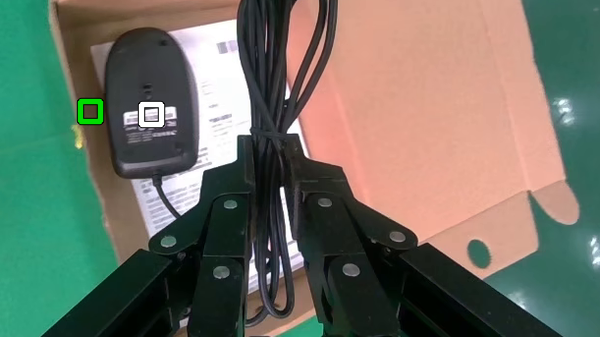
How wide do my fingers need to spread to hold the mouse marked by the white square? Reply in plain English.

From the image, the width of the mouse marked by the white square is estimated at 5.7 cm.

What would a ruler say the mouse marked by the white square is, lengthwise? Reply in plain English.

Measured along its longest side, the mouse marked by the white square is about 9.4 cm.

